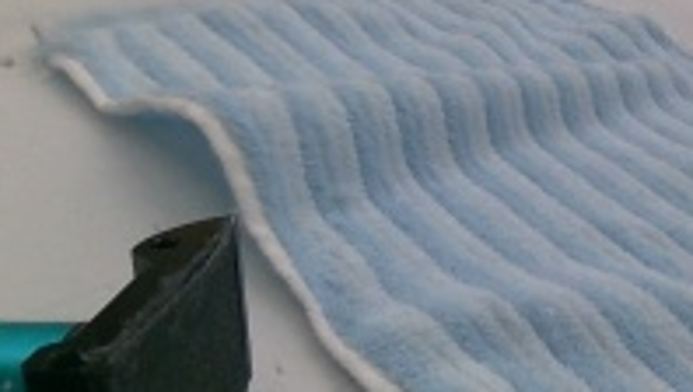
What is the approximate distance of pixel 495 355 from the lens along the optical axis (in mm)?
187

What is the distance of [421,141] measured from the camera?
252 mm

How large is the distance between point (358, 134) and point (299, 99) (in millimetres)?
22

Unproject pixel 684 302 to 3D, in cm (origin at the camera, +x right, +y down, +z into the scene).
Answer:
(9.9, 3.1, 21.1)

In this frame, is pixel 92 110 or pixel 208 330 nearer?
pixel 208 330

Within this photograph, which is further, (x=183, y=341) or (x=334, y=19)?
(x=334, y=19)

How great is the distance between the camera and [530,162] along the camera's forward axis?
267 mm

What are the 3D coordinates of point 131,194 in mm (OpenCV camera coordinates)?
(-60, 0, 224)

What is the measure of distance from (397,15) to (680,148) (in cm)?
13.8

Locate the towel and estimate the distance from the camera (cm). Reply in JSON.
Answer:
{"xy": [614, 208], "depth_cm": 24.9}

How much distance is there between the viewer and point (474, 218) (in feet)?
0.771

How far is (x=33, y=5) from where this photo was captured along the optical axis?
12.19 inches

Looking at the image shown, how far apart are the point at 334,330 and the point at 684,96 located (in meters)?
0.222

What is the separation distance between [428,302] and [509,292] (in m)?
0.024

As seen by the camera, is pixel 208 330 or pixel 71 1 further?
pixel 71 1

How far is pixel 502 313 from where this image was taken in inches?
7.77

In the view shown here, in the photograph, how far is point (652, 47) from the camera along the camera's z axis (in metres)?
0.367

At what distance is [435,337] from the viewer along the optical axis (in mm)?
189
